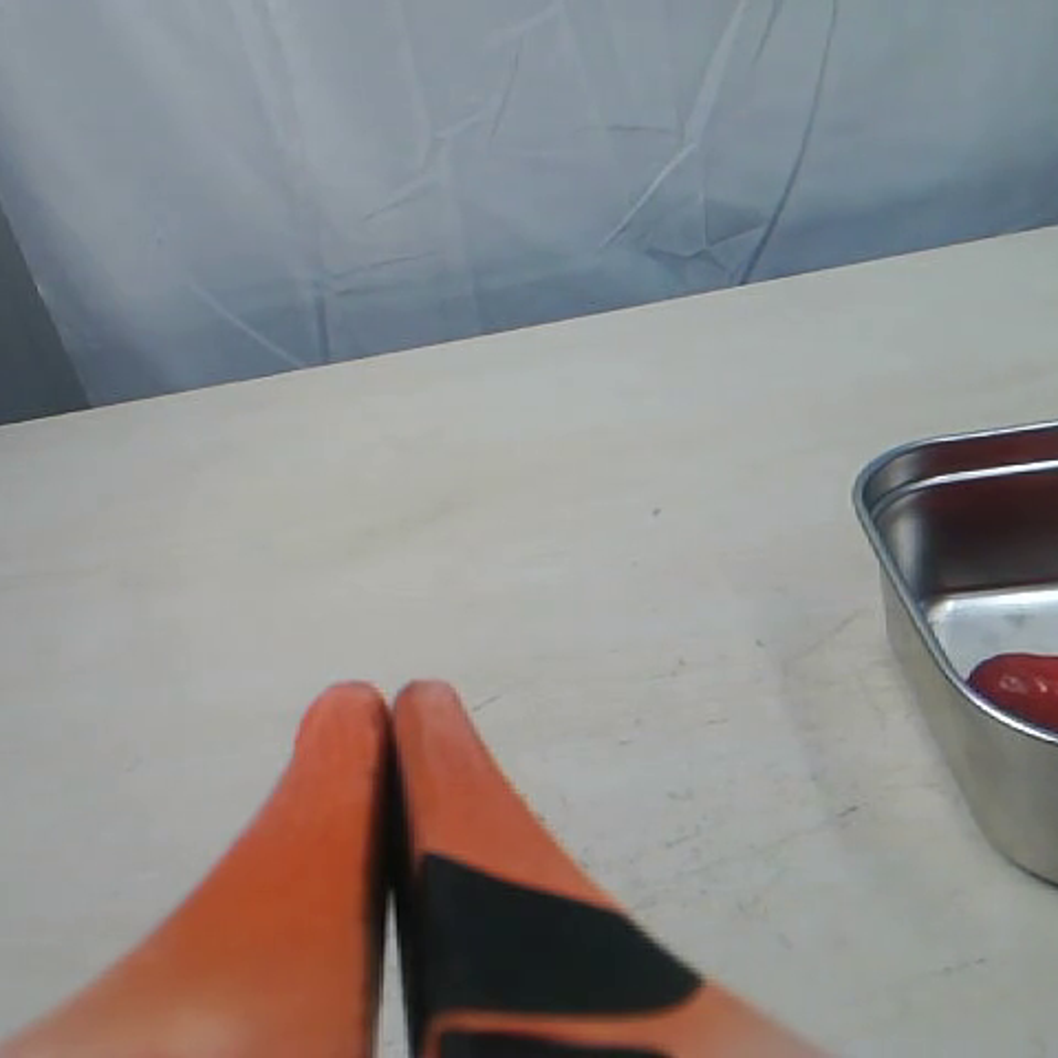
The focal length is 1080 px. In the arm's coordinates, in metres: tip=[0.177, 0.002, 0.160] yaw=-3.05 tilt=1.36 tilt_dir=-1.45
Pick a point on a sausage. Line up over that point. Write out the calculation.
Sausage: at (1037, 688)
Going straight down, the gripper lands: below the picture
Gap right in the picture: about 0.169 m
Gap up in the picture: about 0.159 m
Picture right, in the arm's axes = (cos(yaw), sin(yaw)) = (cos(-3.05), sin(-3.05)) = (-0.996, -0.091)
Picture up, in the arm's axes = (-sin(yaw), cos(yaw)) = (0.091, -0.996)
Move = gap right * picture right + gap up * picture up = 0.169 * (-0.996, -0.091) + 0.159 * (0.091, -0.996) = (-0.154, -0.174) m
Target = tip + move = (0.177, 0.002) + (-0.154, -0.174) = (0.023, -0.172) m
Distance to move = sqrt((-0.154)^2 + (-0.174)^2) = 0.232 m
Lined up to begin with (within 0.02 m)? 0.232 >= 0.02, so no
